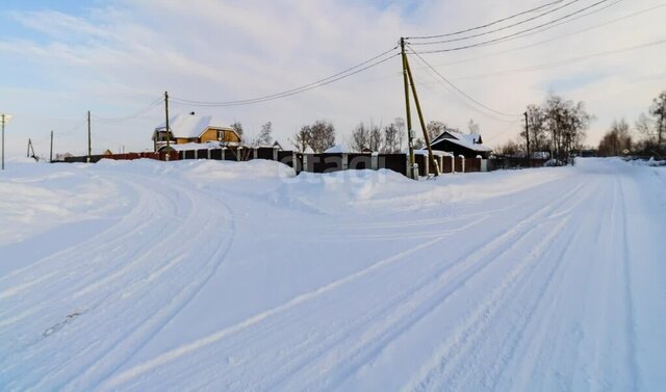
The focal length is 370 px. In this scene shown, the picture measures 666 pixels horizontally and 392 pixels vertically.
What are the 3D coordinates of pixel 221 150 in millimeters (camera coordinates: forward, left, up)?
(30266, 9149, 3745)

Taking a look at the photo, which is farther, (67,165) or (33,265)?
(67,165)

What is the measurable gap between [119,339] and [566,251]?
21.6 feet

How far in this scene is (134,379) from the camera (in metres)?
2.89

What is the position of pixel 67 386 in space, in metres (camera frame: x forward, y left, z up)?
(2.81, 2.02, -1.45)

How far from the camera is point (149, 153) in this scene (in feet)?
131

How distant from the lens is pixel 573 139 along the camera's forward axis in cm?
6359

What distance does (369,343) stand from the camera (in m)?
3.37

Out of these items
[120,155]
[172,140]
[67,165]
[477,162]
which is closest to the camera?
[67,165]

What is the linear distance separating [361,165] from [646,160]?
5136 cm

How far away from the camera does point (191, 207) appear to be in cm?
1116

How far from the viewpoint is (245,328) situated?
372 centimetres

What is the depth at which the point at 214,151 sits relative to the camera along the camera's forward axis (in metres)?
30.9

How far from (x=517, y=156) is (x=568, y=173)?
17032 mm

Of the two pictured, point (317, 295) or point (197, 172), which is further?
point (197, 172)

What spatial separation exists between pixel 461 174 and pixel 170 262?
86.6 ft

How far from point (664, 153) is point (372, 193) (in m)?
57.3

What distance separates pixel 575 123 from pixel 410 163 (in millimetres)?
58061

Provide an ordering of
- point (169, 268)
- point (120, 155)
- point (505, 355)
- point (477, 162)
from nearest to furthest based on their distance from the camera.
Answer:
point (505, 355) < point (169, 268) < point (477, 162) < point (120, 155)

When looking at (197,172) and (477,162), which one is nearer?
(197,172)

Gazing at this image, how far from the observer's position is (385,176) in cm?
1623

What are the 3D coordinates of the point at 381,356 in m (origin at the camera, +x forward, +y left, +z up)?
(3.16, -0.41, -1.37)

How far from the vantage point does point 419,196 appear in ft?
42.5
